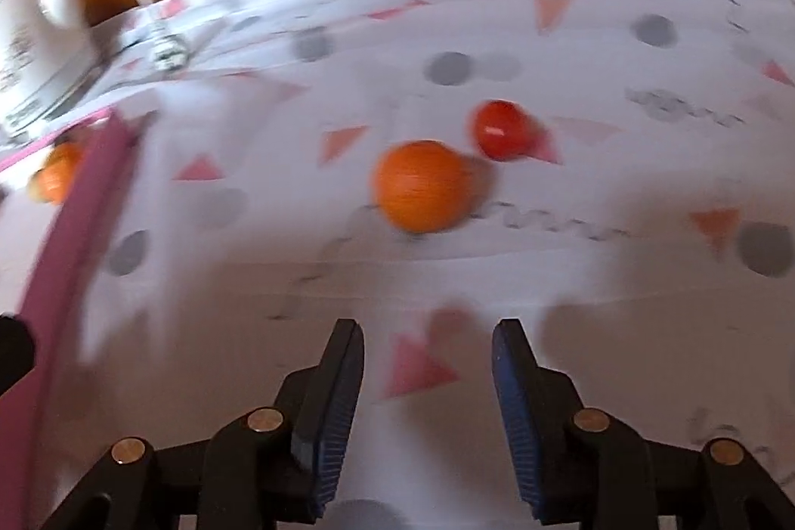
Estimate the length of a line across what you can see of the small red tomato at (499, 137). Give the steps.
Physical size ≈ 2.9 cm
Edge pixels: (484, 156), (523, 109)
Size in the image = sqrt((523 - 484)^2 + (156 - 109)^2) = 61 px
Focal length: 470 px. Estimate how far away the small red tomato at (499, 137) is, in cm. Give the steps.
Depth = focal length * physical size / size in the image = 470 * 2.9 / 61 = 22.3 cm
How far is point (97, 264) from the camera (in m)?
0.204
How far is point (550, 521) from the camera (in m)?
0.064
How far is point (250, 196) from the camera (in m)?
0.223
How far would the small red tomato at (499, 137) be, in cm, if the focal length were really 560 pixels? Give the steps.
Depth = focal length * physical size / size in the image = 560 * 2.9 / 61 = 26.6 cm
